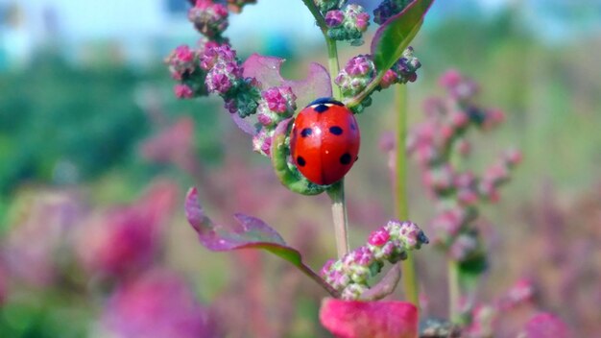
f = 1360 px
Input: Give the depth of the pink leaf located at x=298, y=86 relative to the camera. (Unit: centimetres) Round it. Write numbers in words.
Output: Eleven centimetres.
